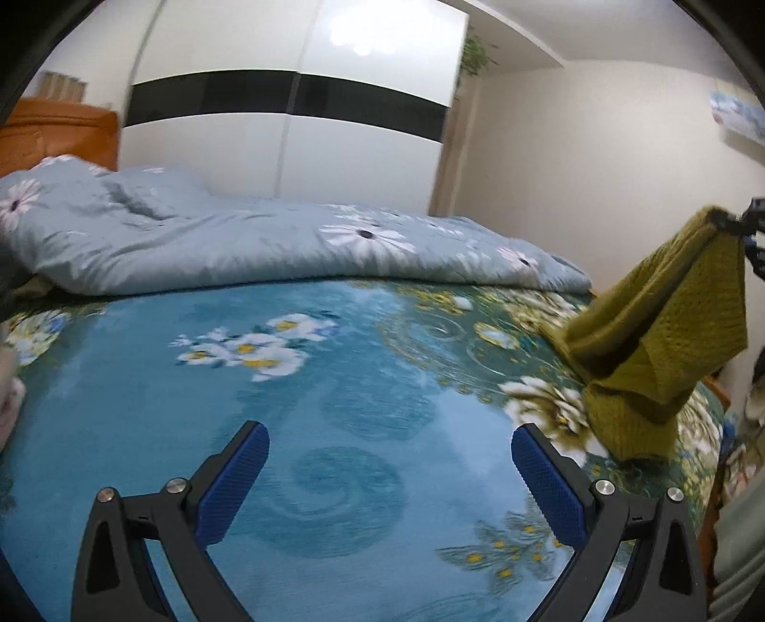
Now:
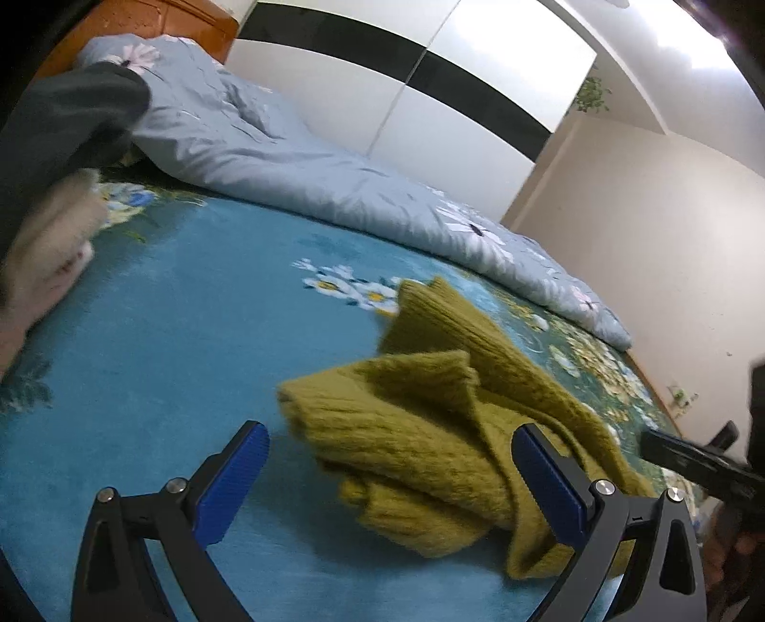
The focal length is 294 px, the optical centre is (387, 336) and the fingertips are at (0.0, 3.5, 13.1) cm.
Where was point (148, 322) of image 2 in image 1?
[62, 432]
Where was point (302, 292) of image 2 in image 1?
[176, 370]
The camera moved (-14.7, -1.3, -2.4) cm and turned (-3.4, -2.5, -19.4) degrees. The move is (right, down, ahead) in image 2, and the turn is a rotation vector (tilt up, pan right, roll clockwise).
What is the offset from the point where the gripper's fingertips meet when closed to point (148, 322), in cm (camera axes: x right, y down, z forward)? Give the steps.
Same point in image 1: (62, 432)
Lens distortion: too large to triangulate
Depth ≈ 18.8 cm
Right of the camera ≈ -20.3 cm
Down from the camera ≈ -1.2 cm
From the fingertips = (right, down, depth) - fingertips = (-20.3, -1.2, 18.8) - (0.0, 3.5, 13.1) = (-20.3, -4.7, 5.7) cm
Is that point where the fingertips would close? no
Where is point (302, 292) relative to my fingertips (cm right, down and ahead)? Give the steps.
Same point in image 1: (176, 370)
Lens distortion: too large to triangulate
Depth ≈ 32.2 cm
Right of the camera ≈ -9.7 cm
Down from the camera ≈ -5.0 cm
From the fingertips = (right, down, depth) - fingertips = (-9.7, -5.0, 32.2) - (0.0, 3.5, 13.1) = (-9.7, -8.5, 19.1) cm
Is that point where the fingertips would close? no
